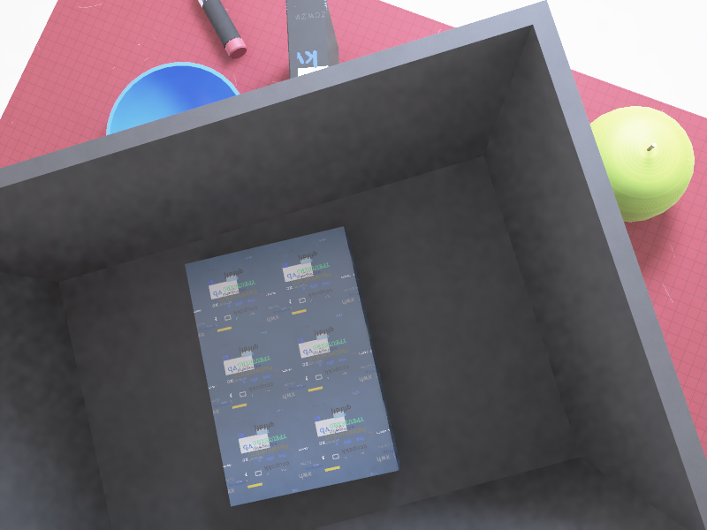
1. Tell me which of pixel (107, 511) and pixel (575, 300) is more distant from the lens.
Pixel (107, 511).
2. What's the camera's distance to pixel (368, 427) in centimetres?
It's roughly 47.0 cm from the lens.
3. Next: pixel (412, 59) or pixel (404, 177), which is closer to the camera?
Looks like pixel (412, 59).
